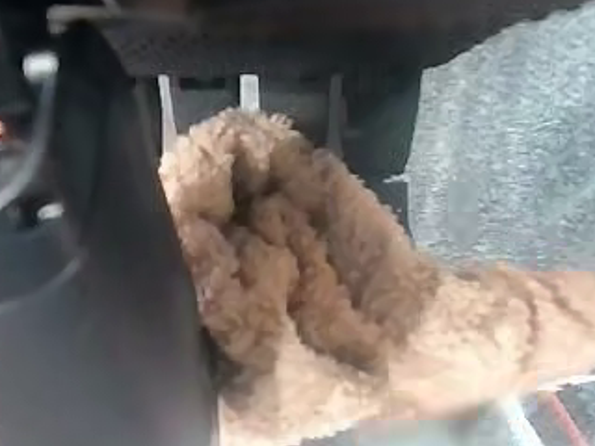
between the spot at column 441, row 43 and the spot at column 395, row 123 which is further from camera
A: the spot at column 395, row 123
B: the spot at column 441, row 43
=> A
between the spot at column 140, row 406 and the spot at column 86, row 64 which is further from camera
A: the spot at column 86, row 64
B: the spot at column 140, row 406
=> B
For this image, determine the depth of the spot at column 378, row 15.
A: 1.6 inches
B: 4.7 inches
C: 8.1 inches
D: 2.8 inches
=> D
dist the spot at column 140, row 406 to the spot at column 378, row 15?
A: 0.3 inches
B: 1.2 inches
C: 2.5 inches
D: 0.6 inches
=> C
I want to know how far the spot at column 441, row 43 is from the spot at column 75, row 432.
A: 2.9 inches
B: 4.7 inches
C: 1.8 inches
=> A
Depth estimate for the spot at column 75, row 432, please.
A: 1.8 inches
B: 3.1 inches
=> B
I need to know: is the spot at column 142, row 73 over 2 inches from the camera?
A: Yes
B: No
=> A
